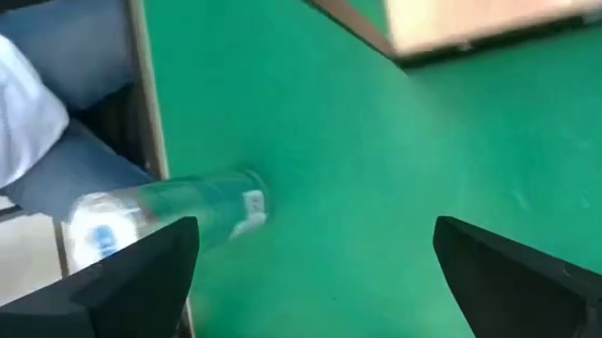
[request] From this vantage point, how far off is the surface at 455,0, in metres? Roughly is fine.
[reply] The depth is 0.17 metres.
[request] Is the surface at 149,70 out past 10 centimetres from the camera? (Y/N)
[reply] Y.
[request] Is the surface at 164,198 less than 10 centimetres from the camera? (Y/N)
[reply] N.
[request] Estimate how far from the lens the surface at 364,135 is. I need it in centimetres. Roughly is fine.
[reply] Roughly 25 centimetres from the viewpoint.
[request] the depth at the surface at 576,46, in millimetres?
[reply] Roughly 192 millimetres from the viewpoint.
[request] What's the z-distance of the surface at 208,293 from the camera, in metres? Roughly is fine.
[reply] Depth: 0.33 metres.
